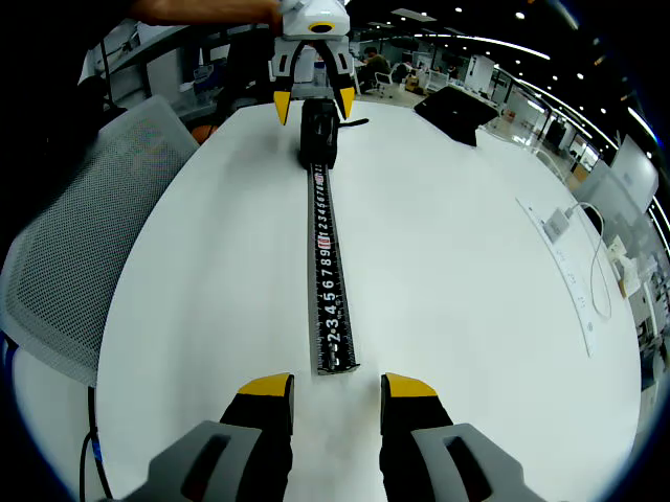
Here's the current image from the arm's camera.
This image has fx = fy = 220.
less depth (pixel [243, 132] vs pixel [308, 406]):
pixel [308, 406]
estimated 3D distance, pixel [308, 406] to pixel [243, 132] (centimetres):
45
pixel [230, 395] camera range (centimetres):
12
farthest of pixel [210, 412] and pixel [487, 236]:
pixel [487, 236]
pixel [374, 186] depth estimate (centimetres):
25
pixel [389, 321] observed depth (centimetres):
16
